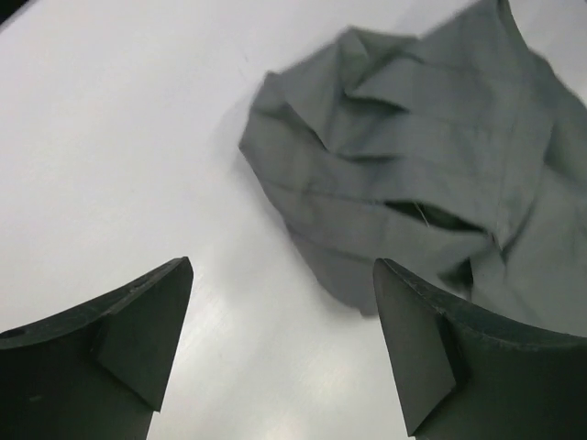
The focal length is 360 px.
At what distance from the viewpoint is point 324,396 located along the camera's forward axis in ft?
1.155

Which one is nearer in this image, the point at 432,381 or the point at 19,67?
the point at 432,381

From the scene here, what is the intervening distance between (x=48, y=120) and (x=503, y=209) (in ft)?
1.422

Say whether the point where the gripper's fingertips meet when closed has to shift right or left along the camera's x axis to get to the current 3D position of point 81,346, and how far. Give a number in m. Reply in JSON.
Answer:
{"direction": "left", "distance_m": 0.039}

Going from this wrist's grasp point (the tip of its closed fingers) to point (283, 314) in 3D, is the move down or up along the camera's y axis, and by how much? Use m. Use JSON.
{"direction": "down", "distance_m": 0.073}

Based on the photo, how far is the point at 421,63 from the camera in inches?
13.02

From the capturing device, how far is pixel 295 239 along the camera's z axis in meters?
0.354

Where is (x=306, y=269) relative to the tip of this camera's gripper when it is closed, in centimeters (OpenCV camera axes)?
(1.7, 2.9, 21.4)

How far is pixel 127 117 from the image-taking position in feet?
1.184

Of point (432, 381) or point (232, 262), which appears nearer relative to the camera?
point (432, 381)

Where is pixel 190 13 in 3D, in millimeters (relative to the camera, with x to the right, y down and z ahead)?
(-113, -226, 379)

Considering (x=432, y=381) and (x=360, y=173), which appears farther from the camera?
(x=360, y=173)

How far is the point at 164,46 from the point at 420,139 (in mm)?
277

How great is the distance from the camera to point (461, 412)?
75 mm

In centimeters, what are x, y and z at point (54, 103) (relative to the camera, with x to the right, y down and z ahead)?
(-24.2, -12.2, 35.5)

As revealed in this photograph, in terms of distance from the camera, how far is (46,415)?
67 millimetres

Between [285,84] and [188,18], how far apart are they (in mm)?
140

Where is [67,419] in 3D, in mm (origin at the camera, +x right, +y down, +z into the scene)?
(-47, 40, 72)

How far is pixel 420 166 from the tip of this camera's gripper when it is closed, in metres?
0.194

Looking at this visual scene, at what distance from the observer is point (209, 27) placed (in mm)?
379

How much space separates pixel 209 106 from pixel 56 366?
1.120ft

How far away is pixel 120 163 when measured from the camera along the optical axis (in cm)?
35.6

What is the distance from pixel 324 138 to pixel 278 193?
0.067 metres

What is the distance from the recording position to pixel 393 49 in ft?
1.195
